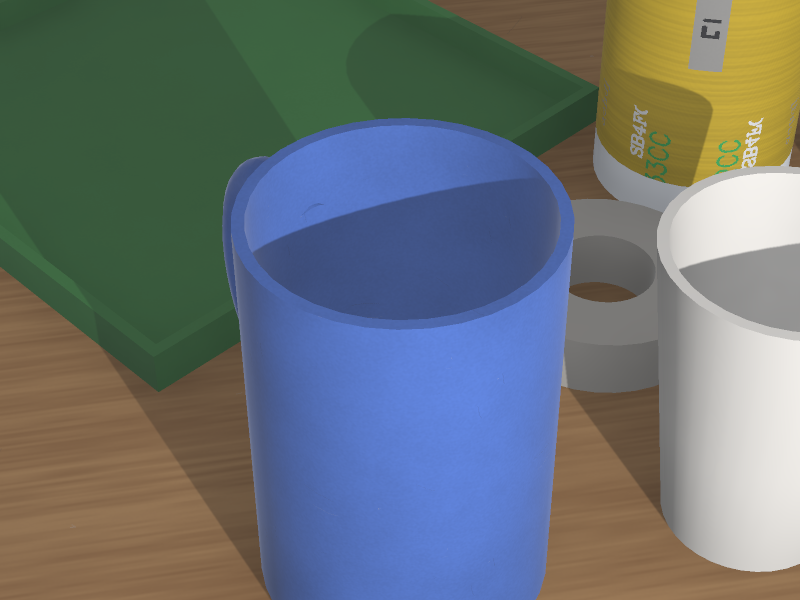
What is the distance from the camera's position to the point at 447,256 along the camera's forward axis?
0.412 m

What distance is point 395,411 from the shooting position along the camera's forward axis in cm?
34.8

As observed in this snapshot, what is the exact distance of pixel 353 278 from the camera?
0.416 metres

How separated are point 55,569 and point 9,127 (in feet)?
0.679

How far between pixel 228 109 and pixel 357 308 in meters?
0.189

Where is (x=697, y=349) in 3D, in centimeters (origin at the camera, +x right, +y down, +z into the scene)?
(7.0, 1.2, 38.2)

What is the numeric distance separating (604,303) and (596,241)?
3.3 cm

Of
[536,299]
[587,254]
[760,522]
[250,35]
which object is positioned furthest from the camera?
[250,35]

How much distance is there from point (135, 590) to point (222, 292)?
0.118 meters

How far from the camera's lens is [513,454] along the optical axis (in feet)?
1.214

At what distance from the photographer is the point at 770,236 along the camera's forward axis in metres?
0.422

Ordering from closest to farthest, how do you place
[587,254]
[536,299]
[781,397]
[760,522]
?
1. [536,299]
2. [781,397]
3. [760,522]
4. [587,254]

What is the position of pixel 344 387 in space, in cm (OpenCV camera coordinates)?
(-1.2, 1.9, 34.6)

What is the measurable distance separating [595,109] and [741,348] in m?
0.228

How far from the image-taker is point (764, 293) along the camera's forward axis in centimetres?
43.2

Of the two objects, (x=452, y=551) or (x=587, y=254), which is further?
(x=587, y=254)

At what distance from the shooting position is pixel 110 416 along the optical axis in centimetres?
47.5

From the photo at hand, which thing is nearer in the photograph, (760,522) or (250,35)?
(760,522)

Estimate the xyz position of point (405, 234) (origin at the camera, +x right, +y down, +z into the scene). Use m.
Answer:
(0.001, -0.017, 0.410)

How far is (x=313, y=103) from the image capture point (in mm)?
593

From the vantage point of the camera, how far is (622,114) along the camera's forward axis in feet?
1.745

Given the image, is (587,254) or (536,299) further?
(587,254)

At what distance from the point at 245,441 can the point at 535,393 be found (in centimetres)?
12.9
